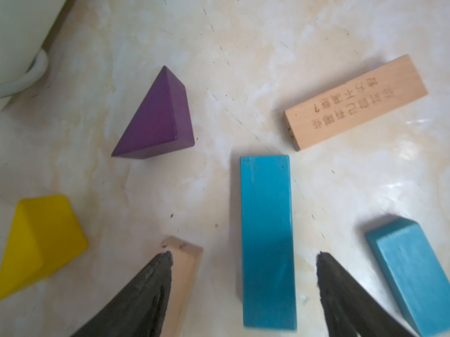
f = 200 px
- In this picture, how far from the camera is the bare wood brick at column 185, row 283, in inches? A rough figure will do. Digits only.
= 4
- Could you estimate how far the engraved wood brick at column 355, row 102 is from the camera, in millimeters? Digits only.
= 109
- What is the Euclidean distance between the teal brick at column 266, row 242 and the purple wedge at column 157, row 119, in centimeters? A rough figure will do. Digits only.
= 9
